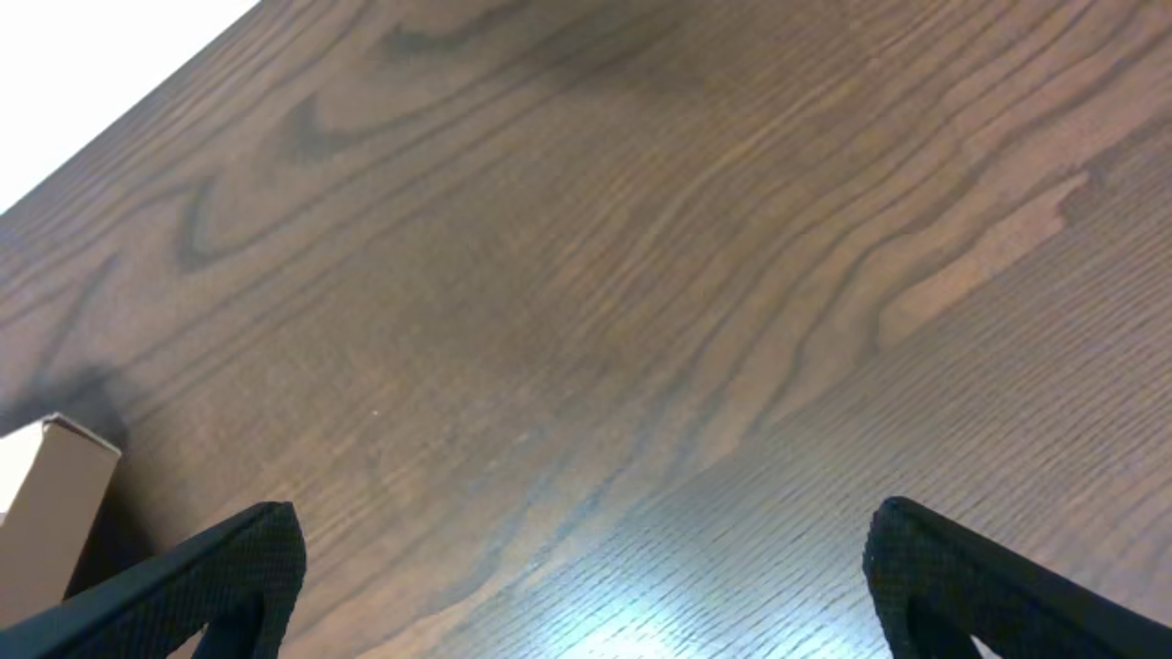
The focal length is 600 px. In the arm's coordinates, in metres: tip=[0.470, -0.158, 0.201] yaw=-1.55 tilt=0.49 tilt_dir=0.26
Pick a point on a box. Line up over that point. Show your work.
Box: at (59, 460)
Spot straight below the gripper: (634, 416)
Error right in the image ≈ -0.294 m
Error up in the image ≈ -0.026 m
Image right, in the arm's axes = (cos(yaw), sin(yaw)) = (cos(-1.55), sin(-1.55)) = (0.021, -1.000)
Image up, in the arm's axes = (-sin(yaw), cos(yaw)) = (1.000, 0.021)
Move = error right · image right + error up · image up = -0.294 · (0.021, -1.000) + (-0.026) · (1.000, 0.021) = (-0.032, 0.293) m
Target = tip + move = (0.470, -0.158) + (-0.032, 0.293) = (0.438, 0.135) m
Length of the move = √((-0.032)² + 0.293²) = 0.295 m
Lined up before the move (within 0.02 m)? 0.295 ≥ 0.02, so no
